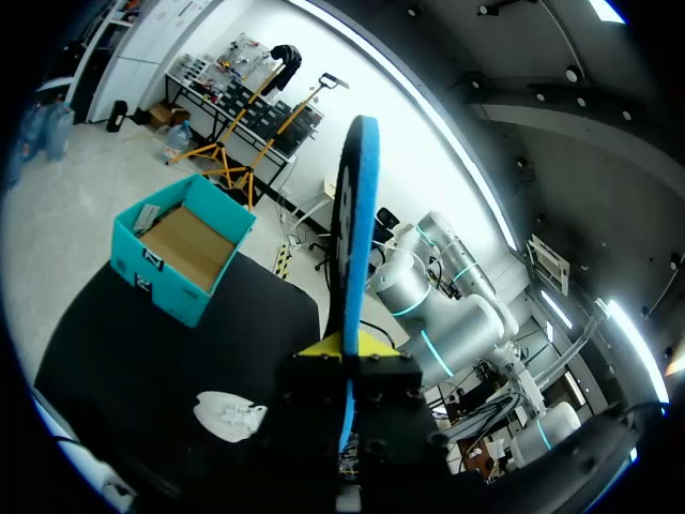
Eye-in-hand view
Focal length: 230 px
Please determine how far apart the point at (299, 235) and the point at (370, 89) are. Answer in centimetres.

240.6cm

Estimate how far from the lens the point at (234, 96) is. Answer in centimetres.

211.7cm

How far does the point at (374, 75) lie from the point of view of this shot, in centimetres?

251.3cm

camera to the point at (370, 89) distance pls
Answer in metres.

2.620m

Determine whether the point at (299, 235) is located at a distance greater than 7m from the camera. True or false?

false

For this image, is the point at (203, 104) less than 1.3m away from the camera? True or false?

false

